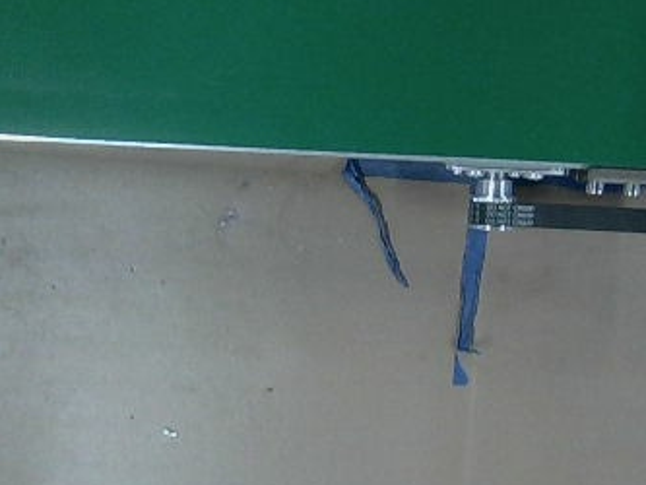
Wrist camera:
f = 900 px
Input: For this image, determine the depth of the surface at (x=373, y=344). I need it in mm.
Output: ~433 mm
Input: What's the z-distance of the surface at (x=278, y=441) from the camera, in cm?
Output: ~43.9 cm
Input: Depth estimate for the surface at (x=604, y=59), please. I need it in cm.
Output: ~35.1 cm
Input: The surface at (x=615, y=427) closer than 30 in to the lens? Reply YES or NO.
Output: YES
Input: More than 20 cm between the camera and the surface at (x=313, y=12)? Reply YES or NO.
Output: YES
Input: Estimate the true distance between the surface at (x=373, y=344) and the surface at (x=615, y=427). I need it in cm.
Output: ~12.6 cm
